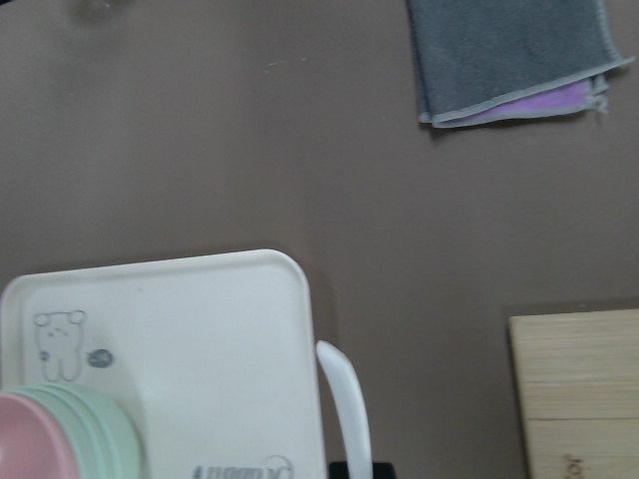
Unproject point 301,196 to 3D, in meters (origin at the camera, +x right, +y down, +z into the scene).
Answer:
(-0.016, -0.034, 0.369)

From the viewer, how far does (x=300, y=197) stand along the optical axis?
37.0cm

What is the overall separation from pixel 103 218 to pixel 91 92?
12.4 cm

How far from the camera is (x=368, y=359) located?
13.46 inches

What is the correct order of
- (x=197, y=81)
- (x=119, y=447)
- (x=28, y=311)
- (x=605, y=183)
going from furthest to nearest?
1. (x=28, y=311)
2. (x=197, y=81)
3. (x=119, y=447)
4. (x=605, y=183)

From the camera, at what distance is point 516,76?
32.1 centimetres

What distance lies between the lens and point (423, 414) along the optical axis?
327mm

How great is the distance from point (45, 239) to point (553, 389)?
447 millimetres

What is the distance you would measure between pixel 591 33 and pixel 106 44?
41.3 centimetres

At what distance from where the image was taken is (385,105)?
35.6 cm

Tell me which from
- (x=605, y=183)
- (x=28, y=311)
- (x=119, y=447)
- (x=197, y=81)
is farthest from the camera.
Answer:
(x=28, y=311)

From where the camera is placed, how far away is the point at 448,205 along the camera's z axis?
33.6 centimetres

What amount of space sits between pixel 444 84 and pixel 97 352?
0.366 metres

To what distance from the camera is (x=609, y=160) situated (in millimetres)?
308

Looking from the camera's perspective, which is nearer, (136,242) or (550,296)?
(550,296)

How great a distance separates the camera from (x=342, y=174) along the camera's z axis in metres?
0.361

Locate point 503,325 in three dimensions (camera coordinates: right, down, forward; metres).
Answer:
(0.126, 0.060, 0.317)

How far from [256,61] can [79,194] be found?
0.682ft

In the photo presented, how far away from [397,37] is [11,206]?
0.400 metres

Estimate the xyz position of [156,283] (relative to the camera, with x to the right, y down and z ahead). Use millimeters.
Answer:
(-142, 40, 398)

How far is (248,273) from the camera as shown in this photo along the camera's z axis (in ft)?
1.226

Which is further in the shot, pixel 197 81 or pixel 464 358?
pixel 197 81
